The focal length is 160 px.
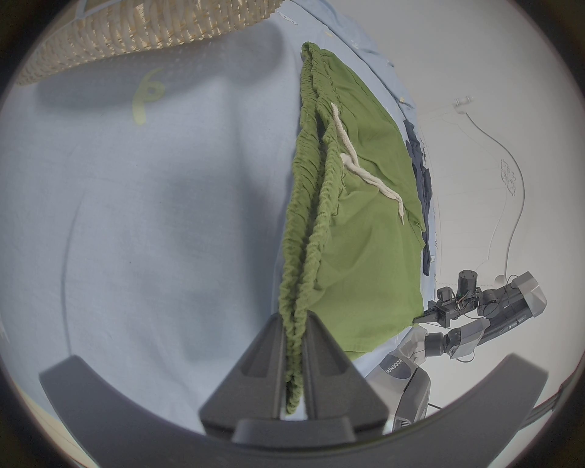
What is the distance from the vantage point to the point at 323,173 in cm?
11.6

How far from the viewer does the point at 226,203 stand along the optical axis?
0.299 feet

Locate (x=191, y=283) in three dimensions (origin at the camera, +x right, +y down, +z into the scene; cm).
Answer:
(-5.6, 2.7, 7.6)

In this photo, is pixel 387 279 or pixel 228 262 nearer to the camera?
pixel 228 262

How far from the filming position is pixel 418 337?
37.7cm

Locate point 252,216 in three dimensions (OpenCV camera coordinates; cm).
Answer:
(-2.6, -1.2, 10.1)

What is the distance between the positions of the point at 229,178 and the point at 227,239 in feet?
0.128

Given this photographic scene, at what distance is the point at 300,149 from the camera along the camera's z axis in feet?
0.362

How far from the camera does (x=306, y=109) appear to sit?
125mm

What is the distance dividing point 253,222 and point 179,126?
0.080 meters

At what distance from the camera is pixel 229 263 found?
90 millimetres

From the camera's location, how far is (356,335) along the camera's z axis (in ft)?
0.480

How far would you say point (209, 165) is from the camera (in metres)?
0.085

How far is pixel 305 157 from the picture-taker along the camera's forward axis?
11.0 centimetres

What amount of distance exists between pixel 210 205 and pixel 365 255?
0.142 meters

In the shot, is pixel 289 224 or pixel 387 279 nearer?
pixel 289 224

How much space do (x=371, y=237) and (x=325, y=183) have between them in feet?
0.289

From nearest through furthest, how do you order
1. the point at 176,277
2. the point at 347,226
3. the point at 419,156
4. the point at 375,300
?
the point at 176,277 → the point at 347,226 → the point at 375,300 → the point at 419,156

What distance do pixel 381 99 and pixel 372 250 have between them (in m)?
0.515

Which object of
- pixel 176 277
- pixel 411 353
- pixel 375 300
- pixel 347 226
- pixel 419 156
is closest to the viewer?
pixel 176 277

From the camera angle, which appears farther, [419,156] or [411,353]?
[419,156]

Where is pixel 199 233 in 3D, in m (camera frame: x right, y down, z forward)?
(-0.052, 0.000, 0.081)

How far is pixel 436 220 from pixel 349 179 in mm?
1018
